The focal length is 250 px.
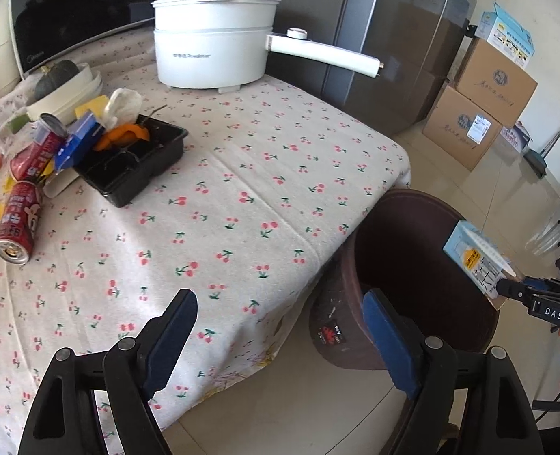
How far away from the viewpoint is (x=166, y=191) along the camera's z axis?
24.1 centimetres

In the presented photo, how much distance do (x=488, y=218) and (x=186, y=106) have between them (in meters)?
1.162

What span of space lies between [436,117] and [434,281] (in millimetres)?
999

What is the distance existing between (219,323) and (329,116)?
356 millimetres

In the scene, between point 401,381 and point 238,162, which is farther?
point 238,162

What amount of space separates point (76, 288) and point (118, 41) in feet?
1.812

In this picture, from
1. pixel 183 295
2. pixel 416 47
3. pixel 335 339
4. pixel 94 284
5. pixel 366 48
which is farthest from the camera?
pixel 416 47

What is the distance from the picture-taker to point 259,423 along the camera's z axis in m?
0.365

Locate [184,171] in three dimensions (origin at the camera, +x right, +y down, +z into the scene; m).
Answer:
(-0.108, -0.063, 0.262)

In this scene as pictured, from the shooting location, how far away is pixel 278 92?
41.6 centimetres

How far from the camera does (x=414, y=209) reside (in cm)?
32.4

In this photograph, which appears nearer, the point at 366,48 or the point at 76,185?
the point at 76,185

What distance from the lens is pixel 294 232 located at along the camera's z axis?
0.229 metres

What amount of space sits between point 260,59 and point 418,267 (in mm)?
468

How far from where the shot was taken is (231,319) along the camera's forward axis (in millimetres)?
175

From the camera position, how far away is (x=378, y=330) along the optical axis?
89 millimetres

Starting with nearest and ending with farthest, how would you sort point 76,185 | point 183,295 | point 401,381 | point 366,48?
point 401,381 < point 183,295 < point 76,185 < point 366,48

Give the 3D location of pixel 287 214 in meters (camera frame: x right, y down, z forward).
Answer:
(0.008, -0.013, 0.242)

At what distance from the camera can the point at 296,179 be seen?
0.274 meters

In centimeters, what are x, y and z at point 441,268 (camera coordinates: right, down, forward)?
(26.7, 6.8, 34.6)

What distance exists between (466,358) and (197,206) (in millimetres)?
237

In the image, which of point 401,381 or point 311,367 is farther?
point 311,367

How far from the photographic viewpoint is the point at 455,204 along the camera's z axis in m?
0.799
